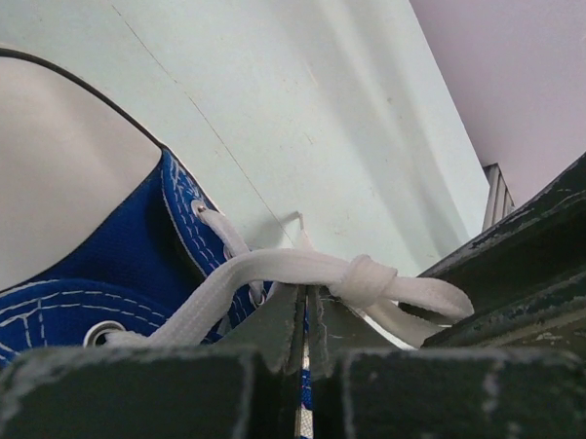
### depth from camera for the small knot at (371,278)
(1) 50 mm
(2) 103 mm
(2) 103 mm

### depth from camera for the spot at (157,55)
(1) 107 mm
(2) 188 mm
(2) 188 mm

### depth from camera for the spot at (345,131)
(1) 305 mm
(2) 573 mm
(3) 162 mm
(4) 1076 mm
(1) 305 mm

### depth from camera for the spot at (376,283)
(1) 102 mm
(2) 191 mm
(1) 102 mm

